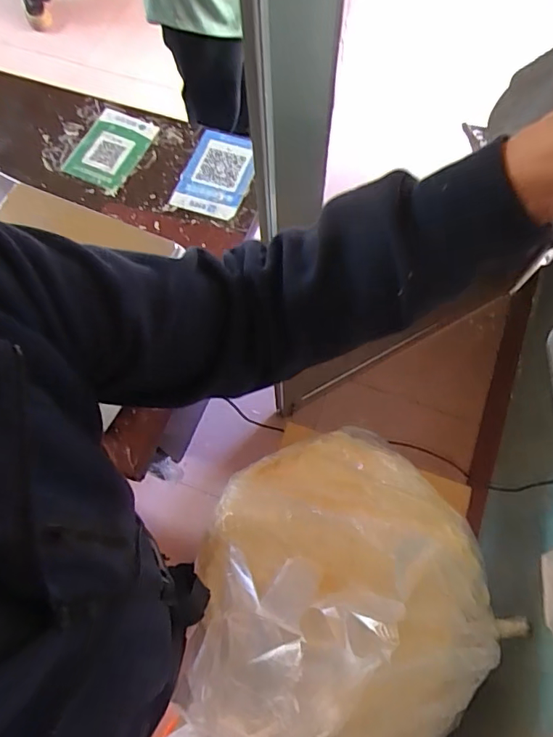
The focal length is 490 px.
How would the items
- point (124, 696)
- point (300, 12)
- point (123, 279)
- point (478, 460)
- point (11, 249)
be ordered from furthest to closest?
point (478, 460) > point (300, 12) > point (124, 696) > point (123, 279) > point (11, 249)

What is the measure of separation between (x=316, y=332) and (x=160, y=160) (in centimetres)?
77.9

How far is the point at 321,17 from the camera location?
650 mm

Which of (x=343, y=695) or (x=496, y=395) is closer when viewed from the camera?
(x=343, y=695)

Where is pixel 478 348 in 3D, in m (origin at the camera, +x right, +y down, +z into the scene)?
(0.625, -0.062, 1.515)

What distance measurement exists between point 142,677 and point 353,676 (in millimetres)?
412

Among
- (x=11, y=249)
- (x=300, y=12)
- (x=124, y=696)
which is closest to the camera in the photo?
(x=11, y=249)

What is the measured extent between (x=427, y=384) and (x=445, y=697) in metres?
0.942

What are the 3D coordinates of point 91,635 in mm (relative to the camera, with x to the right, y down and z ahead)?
(-104, 151, 277)

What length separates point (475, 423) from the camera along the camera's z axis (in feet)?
4.847

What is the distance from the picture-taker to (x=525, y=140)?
0.234 m

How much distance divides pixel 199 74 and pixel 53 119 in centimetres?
49.9

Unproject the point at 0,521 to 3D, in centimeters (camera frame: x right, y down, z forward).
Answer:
(-11.5, 6.3, 20.3)

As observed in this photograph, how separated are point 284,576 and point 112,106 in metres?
0.968

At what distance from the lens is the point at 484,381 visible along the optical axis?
149.2cm

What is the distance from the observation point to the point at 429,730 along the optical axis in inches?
30.75

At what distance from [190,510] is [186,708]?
2.543ft

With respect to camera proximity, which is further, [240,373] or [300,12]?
[300,12]

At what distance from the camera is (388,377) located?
64.52 inches

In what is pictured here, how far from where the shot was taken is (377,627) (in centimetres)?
71.3

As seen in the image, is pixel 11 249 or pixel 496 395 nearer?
pixel 11 249

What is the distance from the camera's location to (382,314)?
31.5 cm

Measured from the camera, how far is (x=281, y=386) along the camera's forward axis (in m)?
1.485
